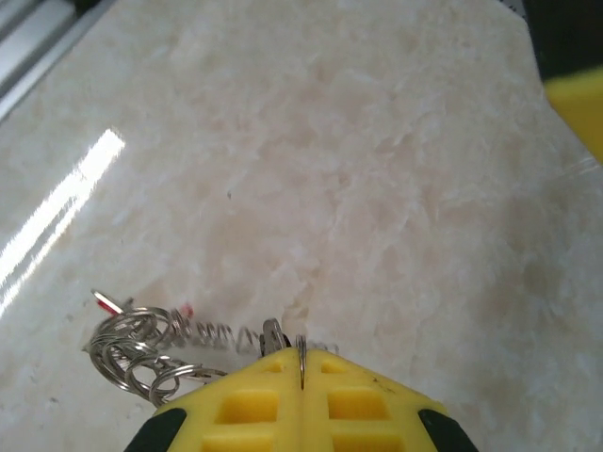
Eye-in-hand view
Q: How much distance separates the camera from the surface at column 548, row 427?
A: 360 millimeters
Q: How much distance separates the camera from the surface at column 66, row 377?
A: 254 millimeters
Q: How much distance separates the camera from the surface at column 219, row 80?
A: 344 millimeters
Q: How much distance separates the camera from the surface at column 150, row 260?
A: 288 millimeters
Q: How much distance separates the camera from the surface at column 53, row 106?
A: 294 millimeters
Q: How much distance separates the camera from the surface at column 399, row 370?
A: 328 millimeters
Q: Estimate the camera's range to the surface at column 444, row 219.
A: 383 millimeters
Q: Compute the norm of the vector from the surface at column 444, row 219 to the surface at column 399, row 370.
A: 158 millimeters
